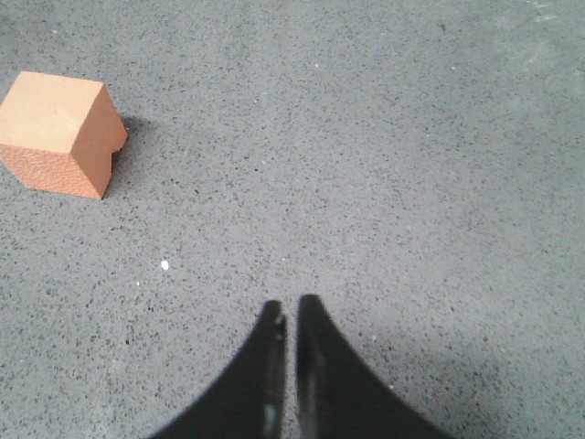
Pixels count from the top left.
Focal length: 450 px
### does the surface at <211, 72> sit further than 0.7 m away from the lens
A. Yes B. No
B.

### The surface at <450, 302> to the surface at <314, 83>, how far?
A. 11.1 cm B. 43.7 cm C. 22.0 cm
C.

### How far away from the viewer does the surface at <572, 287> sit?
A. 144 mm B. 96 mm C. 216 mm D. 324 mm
D.

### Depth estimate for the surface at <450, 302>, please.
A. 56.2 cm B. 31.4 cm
B.

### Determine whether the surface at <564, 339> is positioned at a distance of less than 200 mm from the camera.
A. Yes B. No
B.

